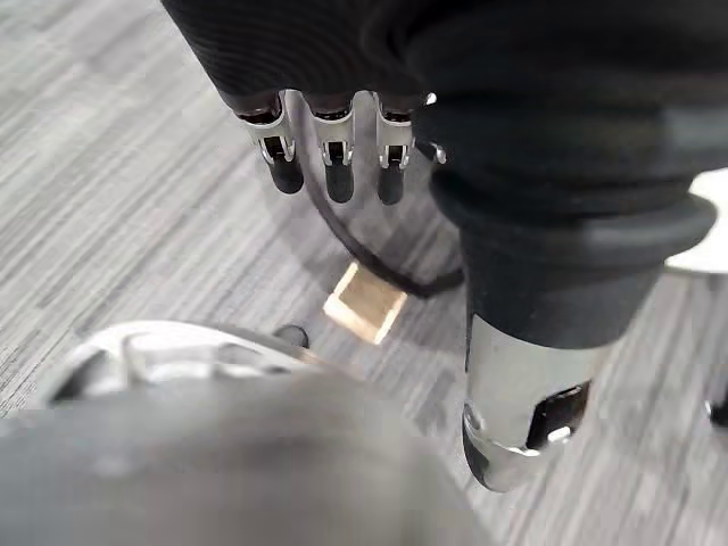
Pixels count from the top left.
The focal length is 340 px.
Tell me how far it is between the surface at 440,407 and the surface at 653,491. Report lengths in millimetres. Roughly is fine.
426
The surface at 179,273 — depth, in millimetres? Roughly is fine.
536
Judge whether the surface at 439,269 lies more than 390 millimeters away from the camera.
yes
Range to the surface at 440,407, in millimetres? Roughly is fine.
572
